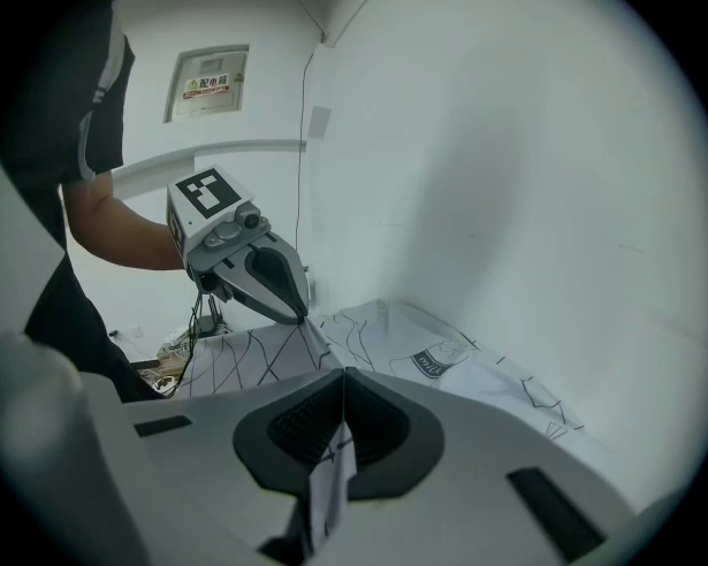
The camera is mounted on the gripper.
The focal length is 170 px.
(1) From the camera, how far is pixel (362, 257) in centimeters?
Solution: around 73.0 cm
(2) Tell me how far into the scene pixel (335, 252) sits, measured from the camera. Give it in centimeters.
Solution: around 93.4 cm
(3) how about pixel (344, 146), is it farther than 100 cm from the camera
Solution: no
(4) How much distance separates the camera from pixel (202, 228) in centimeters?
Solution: around 13.2 cm
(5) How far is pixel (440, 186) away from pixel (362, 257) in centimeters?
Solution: around 41.9 cm
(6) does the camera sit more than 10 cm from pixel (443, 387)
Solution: yes
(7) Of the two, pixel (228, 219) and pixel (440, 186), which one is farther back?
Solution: pixel (440, 186)
